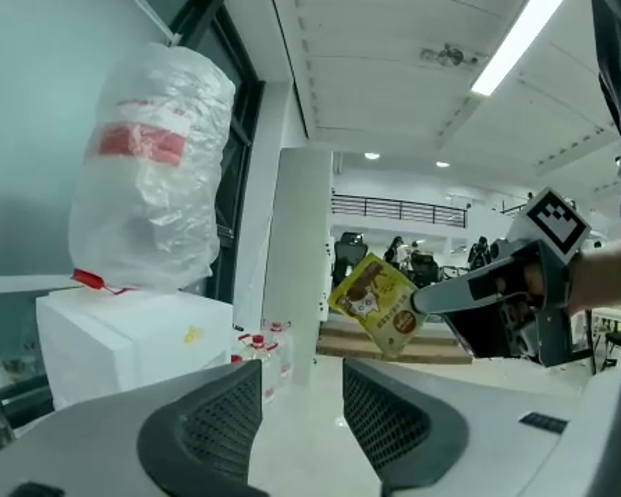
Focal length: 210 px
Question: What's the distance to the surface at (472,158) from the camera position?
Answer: 2.9 metres

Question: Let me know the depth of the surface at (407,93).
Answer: 2.1 metres

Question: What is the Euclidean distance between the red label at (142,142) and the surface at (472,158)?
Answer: 4.2 metres

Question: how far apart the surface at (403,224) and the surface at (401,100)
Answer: 4.2 metres

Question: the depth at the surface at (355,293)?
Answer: 0.2 metres

